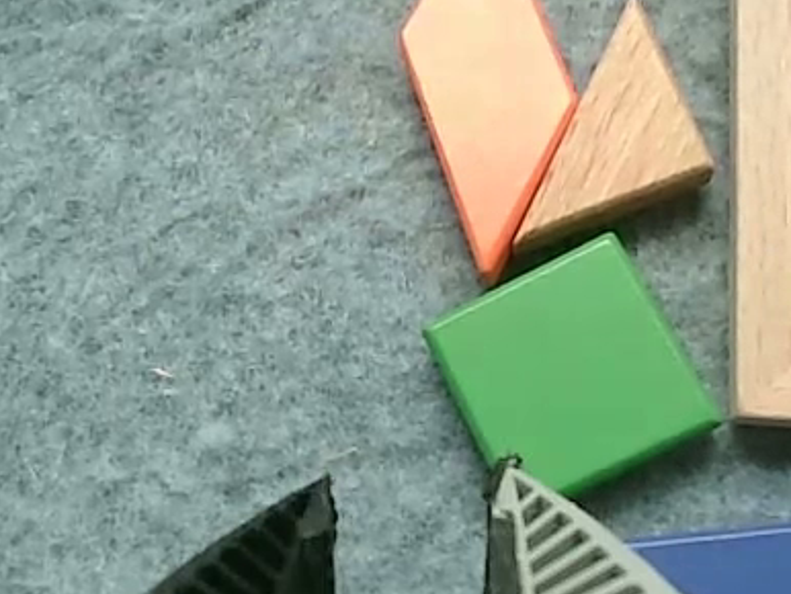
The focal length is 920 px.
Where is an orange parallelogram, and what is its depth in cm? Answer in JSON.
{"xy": [492, 82], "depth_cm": 15.9}
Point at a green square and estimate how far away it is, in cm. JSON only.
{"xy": [570, 375], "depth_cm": 14.6}
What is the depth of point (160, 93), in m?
0.185
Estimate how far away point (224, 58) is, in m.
0.184
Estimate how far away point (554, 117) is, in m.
0.155
